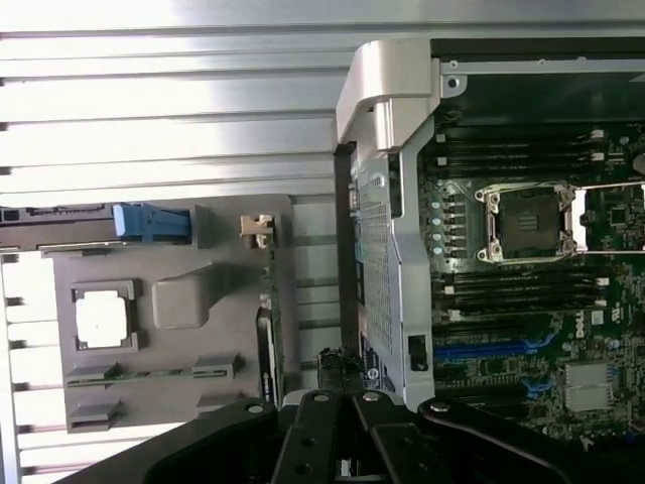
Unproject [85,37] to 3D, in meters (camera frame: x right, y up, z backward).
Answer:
(-0.217, 0.191, -0.360)

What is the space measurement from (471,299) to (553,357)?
4.00 inches

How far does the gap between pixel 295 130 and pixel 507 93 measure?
18.6 cm

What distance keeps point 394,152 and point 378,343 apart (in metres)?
0.134

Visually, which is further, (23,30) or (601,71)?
(23,30)

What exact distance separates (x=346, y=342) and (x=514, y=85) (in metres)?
0.243

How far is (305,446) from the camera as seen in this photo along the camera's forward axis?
0.278 ft

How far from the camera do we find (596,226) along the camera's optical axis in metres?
0.375

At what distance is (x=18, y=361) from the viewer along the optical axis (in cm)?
36.5

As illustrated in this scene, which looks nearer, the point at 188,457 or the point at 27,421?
the point at 188,457

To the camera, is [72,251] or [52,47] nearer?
[72,251]

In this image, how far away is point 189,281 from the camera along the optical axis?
8.95 inches

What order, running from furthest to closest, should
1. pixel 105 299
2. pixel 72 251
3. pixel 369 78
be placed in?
pixel 105 299
pixel 72 251
pixel 369 78

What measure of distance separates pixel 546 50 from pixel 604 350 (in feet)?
0.991

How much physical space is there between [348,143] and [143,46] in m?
0.215

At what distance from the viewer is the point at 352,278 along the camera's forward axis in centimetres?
36.2

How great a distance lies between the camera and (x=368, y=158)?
10.53 inches

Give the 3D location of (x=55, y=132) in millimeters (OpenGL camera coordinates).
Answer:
(-244, 105, -361)

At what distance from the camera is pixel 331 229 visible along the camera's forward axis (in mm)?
377

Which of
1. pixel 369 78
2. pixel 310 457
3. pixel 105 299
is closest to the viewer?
pixel 310 457

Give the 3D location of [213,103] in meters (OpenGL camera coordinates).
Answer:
(-0.100, 0.133, -0.366)

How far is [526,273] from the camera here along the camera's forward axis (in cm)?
37.0

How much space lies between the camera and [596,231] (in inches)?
14.77
